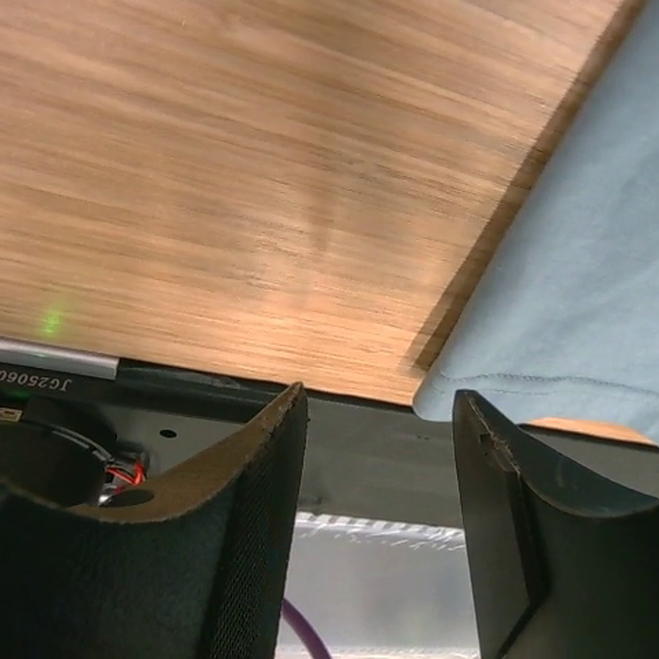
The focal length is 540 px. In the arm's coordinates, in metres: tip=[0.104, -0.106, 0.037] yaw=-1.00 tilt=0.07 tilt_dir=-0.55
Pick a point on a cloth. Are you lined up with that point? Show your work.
Cloth: at (651, 298)
Where the gripper would land: (377, 312)
Error right in the image ≈ 0.086 m
Error up in the image ≈ 0.004 m
Image right, in the arm's axes = (cos(yaw), sin(yaw)) = (cos(-1.00), sin(-1.00)) = (0.540, -0.841)
Image up, in the arm's axes = (-sin(yaw), cos(yaw)) = (0.841, 0.540)
Move = error right × image right + error up × image up = 0.086 × (0.540, -0.841) + 0.004 × (0.841, 0.540) = (0.050, -0.070) m
New position = tip + move = (0.104, -0.106) + (0.050, -0.070) = (0.154, -0.176) m
Length of the move = √(0.050² + (-0.070)²) = 0.086 m
Lined up (within 0.02 m)? 0.086 ≥ 0.02, so no
